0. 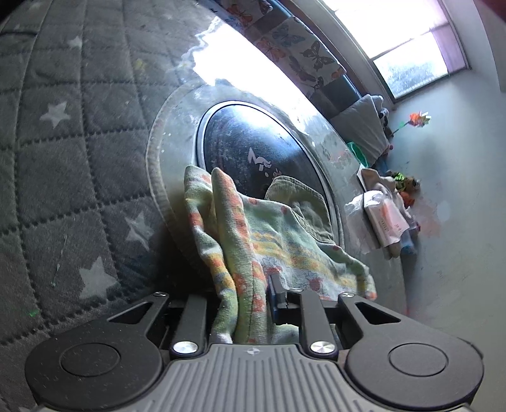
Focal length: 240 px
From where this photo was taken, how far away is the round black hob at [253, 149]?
The round black hob at [253, 149] sits about 265 millimetres away.
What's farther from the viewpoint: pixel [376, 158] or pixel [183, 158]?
Pixel [376, 158] lies farther out.
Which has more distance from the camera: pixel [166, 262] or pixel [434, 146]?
Pixel [434, 146] is further away.
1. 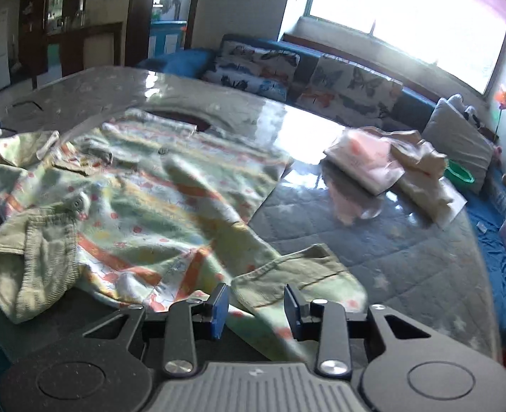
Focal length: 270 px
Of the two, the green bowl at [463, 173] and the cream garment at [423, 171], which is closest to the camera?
Looks like the cream garment.
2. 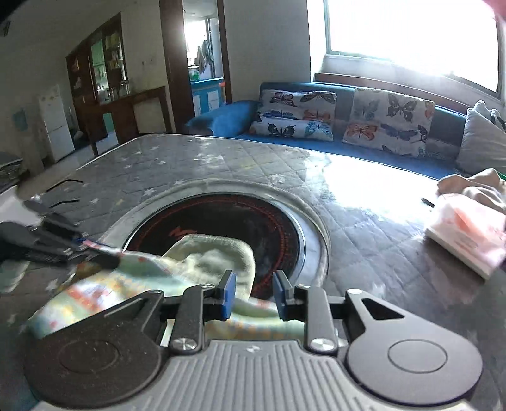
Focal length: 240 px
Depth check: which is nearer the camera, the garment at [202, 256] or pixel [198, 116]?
Should be the garment at [202, 256].
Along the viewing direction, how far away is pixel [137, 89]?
The depth is 2513 millimetres.
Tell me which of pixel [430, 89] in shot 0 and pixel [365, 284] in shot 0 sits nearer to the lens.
It's pixel [365, 284] in shot 0.
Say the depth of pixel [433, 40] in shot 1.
Roughly 1785 millimetres.
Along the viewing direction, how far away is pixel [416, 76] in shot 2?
Somewhere near 1555 millimetres.
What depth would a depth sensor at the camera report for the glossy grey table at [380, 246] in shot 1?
Depth: 305 millimetres.
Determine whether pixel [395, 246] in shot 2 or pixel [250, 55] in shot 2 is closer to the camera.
Pretty sure it's pixel [395, 246] in shot 2.
